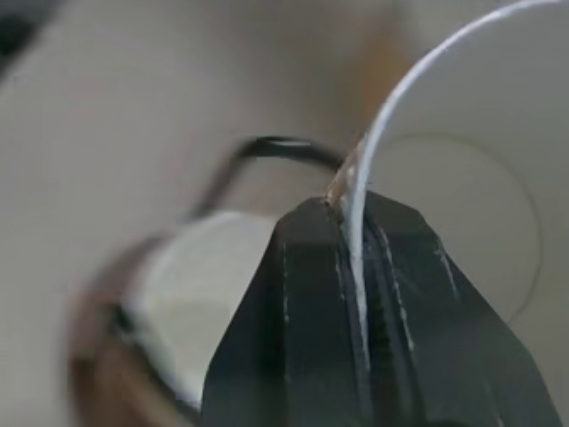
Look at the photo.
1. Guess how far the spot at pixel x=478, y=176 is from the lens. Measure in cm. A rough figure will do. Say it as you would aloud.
Fourteen centimetres
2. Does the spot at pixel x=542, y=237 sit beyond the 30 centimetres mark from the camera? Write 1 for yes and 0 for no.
0
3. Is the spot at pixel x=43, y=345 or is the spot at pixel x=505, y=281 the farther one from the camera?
The spot at pixel x=43, y=345
